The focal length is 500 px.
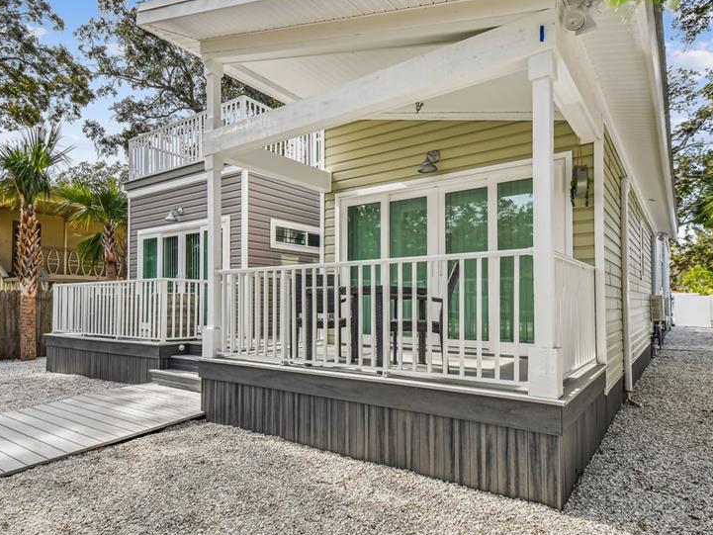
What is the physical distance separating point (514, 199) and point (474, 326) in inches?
54.8

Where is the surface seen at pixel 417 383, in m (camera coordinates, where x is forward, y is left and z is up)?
(3.56, -0.43, -0.82)

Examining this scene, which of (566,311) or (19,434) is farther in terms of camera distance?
(19,434)

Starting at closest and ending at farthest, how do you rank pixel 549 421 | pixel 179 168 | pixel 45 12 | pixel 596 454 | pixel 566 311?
pixel 549 421
pixel 566 311
pixel 596 454
pixel 179 168
pixel 45 12

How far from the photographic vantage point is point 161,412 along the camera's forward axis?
4.96 m

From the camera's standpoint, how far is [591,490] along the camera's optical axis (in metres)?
3.43

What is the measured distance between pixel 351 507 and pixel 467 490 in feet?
2.63

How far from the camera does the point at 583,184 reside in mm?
4715

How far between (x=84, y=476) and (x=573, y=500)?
3328 millimetres

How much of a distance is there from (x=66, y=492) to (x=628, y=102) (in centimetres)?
591

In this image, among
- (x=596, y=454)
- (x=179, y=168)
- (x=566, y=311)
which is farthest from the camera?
(x=179, y=168)

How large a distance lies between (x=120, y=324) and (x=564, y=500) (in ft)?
21.2

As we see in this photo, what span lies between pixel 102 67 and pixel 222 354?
47.7 ft

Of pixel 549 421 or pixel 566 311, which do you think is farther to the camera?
pixel 566 311

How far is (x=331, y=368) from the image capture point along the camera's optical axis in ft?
13.6

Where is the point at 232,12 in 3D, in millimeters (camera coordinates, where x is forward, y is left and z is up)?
(4146, 1039, 2138)

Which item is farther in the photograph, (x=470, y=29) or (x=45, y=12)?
(x=45, y=12)

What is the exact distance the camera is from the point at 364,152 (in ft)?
20.3

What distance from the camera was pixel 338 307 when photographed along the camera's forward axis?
155 inches

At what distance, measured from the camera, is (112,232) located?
11.7 meters

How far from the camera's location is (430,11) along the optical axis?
11.9 ft

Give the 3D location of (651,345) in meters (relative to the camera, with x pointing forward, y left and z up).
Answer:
(10.46, -6.04, -1.60)

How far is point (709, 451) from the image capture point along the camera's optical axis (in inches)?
170
